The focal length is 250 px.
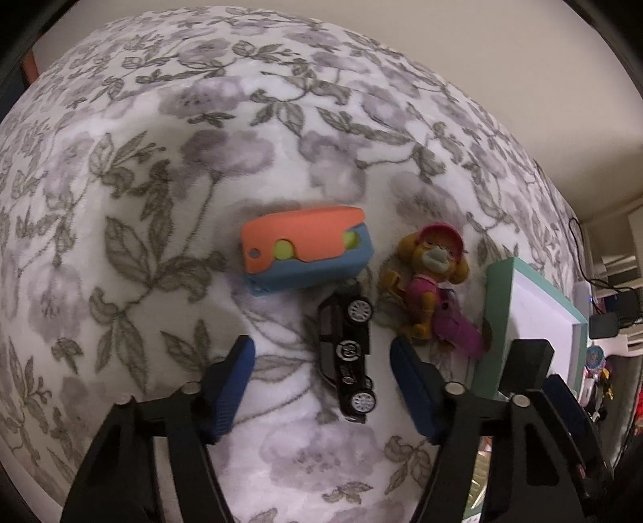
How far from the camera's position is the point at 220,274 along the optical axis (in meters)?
0.13

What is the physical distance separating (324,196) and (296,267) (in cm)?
5.9

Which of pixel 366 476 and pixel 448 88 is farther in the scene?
pixel 448 88

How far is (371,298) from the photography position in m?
0.15

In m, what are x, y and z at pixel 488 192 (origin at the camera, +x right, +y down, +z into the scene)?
(0.177, -0.089, 0.206)

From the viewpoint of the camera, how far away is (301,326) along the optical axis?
133 millimetres

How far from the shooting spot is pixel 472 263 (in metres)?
0.18

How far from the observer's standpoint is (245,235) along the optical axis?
4.54 inches

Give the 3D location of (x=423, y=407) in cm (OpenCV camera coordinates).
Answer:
(3.6, 4.6, 7.3)

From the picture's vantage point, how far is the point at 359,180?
0.536ft

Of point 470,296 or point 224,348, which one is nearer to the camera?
point 224,348

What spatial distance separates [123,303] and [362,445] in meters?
0.17

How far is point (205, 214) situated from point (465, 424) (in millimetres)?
158

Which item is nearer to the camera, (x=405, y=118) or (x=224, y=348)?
(x=224, y=348)

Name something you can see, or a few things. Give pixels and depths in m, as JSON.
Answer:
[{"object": "orange-blue toy", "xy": [305, 253], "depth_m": 0.122}, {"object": "black toy car", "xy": [347, 354], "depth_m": 0.109}, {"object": "floral blanket", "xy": [160, 200], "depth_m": 0.125}]

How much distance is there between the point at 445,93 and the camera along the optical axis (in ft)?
0.78

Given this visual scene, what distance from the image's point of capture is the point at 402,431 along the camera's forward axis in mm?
135

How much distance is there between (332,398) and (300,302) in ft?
0.19
